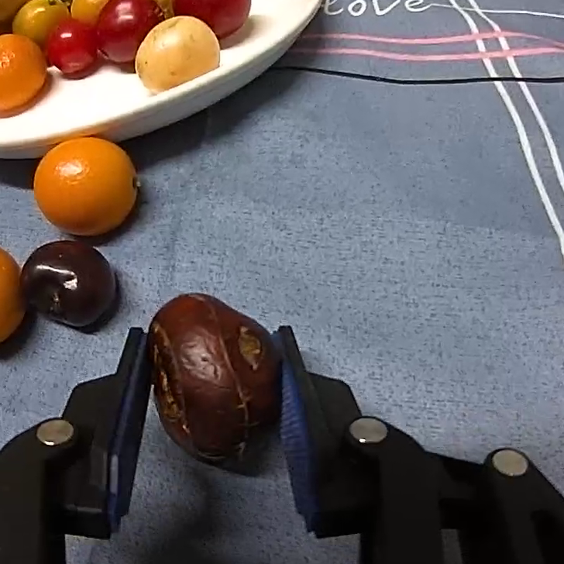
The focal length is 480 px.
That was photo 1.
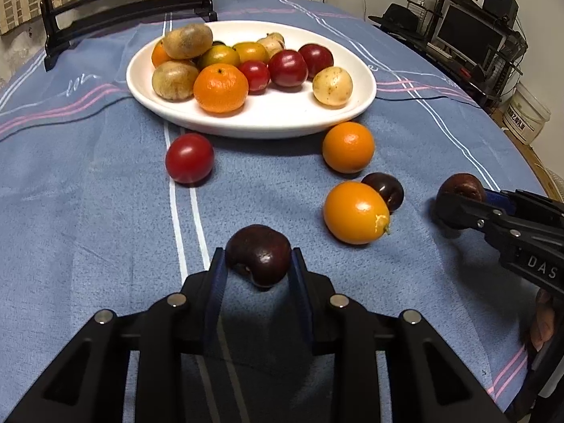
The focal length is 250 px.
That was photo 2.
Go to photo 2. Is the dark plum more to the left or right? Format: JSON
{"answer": "right"}

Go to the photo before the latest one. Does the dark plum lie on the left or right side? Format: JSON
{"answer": "left"}

